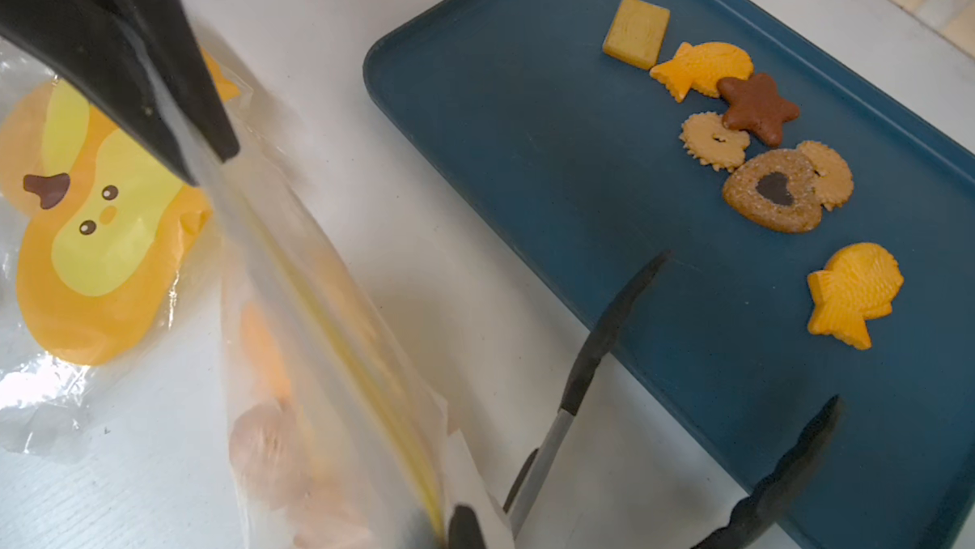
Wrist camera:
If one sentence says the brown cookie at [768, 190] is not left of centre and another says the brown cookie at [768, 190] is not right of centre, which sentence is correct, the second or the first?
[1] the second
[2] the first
[2] the first
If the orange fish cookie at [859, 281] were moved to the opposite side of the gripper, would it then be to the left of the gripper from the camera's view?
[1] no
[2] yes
[2] yes
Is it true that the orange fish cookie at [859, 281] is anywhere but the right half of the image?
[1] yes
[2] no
[2] no
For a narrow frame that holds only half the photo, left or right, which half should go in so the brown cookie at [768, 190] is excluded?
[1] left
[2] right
[1] left
